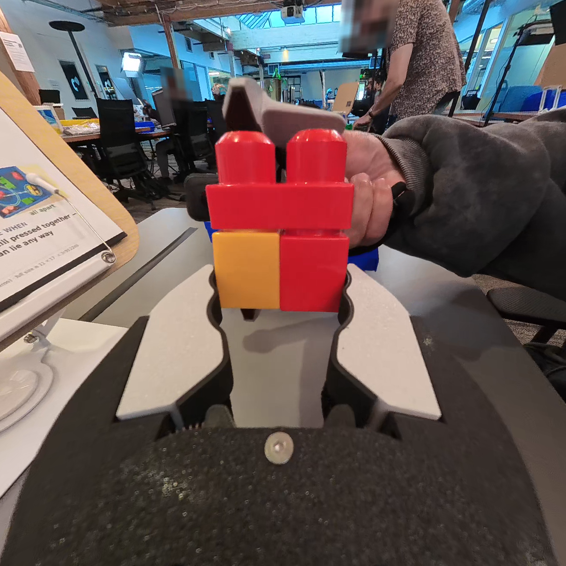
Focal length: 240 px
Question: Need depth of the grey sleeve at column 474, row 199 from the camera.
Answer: It's roughly 24.3 cm from the lens.

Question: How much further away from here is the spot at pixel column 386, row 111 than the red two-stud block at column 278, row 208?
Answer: The spot at pixel column 386, row 111 sits 145.1 cm further back.

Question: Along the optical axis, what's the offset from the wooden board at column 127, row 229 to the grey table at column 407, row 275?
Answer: 13.7 cm more distance.

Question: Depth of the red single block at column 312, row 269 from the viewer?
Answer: Roughly 11.2 cm from the viewpoint.

